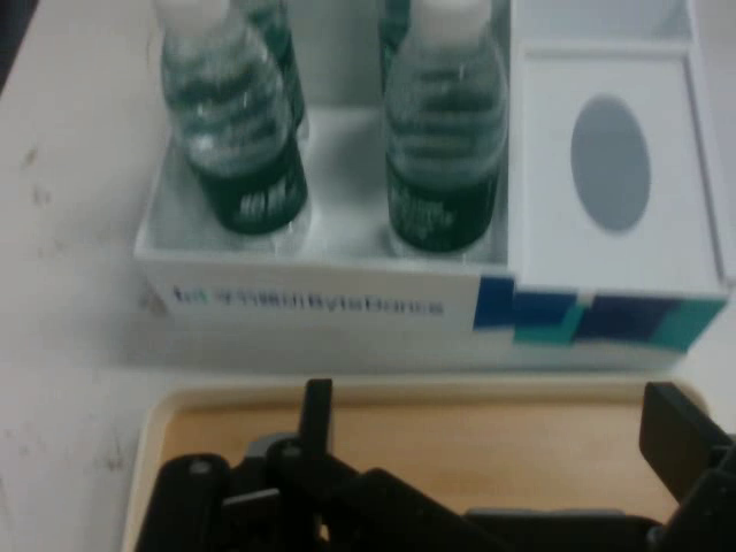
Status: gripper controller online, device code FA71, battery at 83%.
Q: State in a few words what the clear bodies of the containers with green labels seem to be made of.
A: Clear plastic
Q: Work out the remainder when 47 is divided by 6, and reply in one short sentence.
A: The remainder is 5.
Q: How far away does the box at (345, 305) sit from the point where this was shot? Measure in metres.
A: 0.382
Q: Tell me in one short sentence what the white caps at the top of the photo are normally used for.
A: They are used to seal the bottles so the liquid doesn't spill.
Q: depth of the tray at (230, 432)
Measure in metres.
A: 0.384
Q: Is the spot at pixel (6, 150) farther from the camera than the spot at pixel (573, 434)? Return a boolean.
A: true
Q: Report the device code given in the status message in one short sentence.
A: The device code is FA71.
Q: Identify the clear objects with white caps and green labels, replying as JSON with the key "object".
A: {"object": "water bottles"}
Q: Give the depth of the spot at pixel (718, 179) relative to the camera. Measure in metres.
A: 0.358
